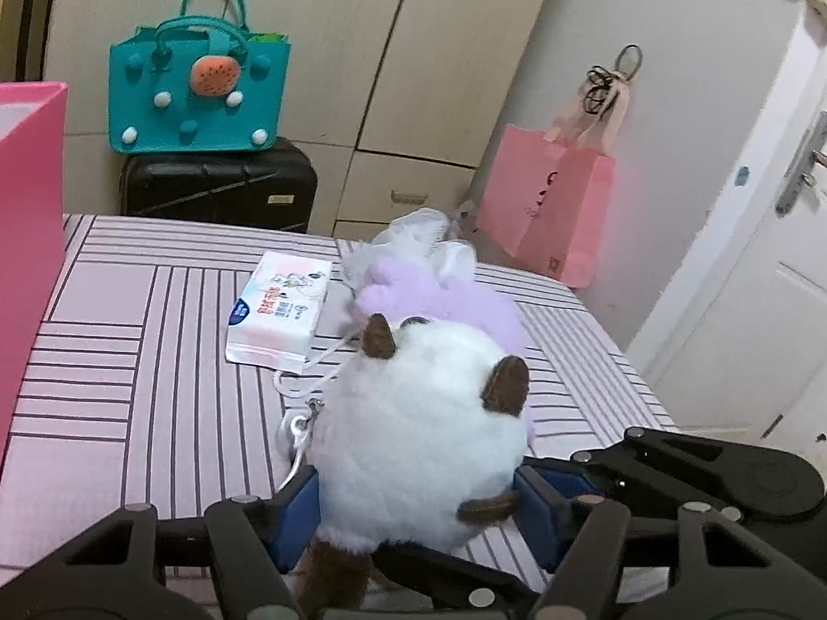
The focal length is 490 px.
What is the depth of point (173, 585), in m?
0.141
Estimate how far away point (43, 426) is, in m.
0.163
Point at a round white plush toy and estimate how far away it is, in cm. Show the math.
Position in the image: (420, 438)
Edges: (416, 543), (421, 319)
Span in the image = sqrt((421 - 416)^2 + (543 - 319)^2) = 224 px
True span ≈ 6.9 cm
Distance from the camera = focal length * true span / span in the image = 490 * 6.9 / 224 = 15.1 cm
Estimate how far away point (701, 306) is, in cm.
78.8
